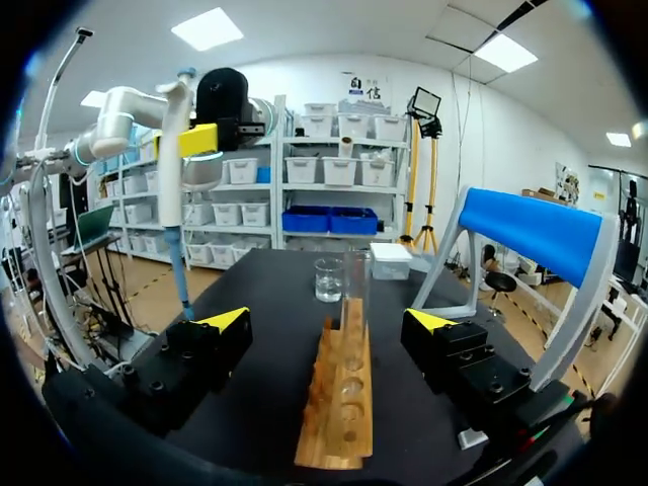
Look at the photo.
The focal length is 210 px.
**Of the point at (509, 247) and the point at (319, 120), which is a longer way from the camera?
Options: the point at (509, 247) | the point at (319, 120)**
the point at (319, 120)

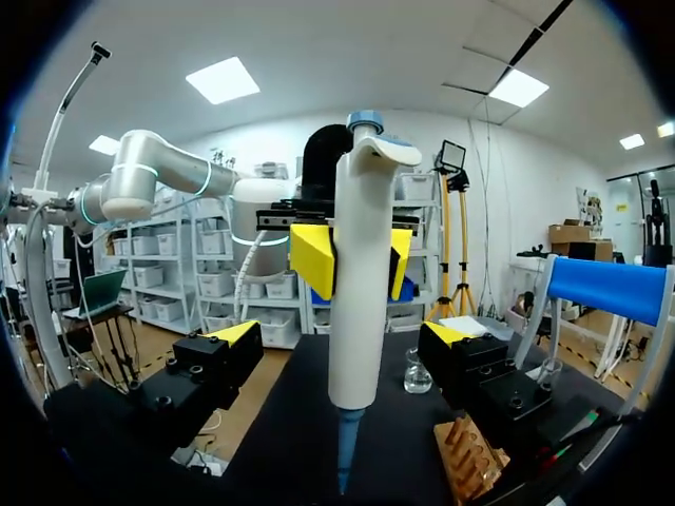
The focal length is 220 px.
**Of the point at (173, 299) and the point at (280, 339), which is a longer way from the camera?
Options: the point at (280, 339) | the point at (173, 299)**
the point at (173, 299)

